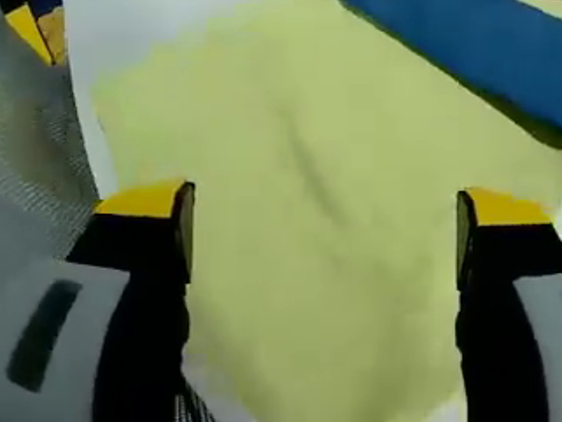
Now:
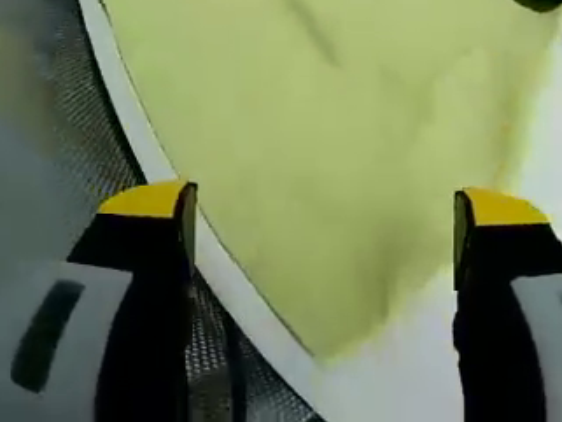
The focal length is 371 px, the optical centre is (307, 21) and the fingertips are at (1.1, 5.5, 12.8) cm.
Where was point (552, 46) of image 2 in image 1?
out of view
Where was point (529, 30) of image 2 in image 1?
[544, 171]
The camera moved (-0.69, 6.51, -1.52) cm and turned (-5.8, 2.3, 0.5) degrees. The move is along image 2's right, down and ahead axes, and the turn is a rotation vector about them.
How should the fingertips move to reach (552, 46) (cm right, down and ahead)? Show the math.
In image 1: out of view, so can't triangulate
Depth ≈ 18.0 cm
Right of the camera ≈ 14.1 cm
Down from the camera ≈ 1.4 cm
Offset = (right, down, depth) - fingertips = (14.1, 1.4, 18.0) - (1.1, 5.5, 12.8) = (13.0, -4.1, 5.2) cm
If I closed now, would that point be between the fingertips? no
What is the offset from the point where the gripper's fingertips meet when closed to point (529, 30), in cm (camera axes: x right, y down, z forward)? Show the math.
In image 1: (544, 171)
Lens distortion: too large to triangulate
Depth ≈ 19.7 cm
Right of the camera ≈ 13.5 cm
Down from the camera ≈ 0.5 cm
Offset = (right, down, depth) - fingertips = (13.5, 0.5, 19.7) - (1.1, 5.5, 12.8) = (12.4, -5.0, 6.9) cm
If I closed now, would that point be between the fingertips? no
